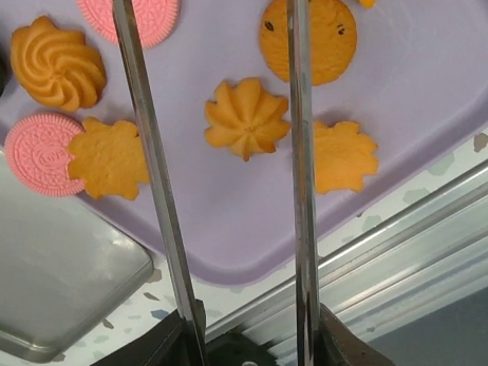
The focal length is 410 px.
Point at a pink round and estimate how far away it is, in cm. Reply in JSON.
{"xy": [35, 147], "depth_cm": 20.8}
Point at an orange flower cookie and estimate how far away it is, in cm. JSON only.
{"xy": [58, 69], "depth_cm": 18.3}
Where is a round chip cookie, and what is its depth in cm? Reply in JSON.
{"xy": [333, 23], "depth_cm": 17.4}
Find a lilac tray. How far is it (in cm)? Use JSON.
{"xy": [438, 63], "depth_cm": 19.0}
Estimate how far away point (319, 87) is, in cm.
19.8
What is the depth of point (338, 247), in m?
0.269
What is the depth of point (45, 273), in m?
0.290
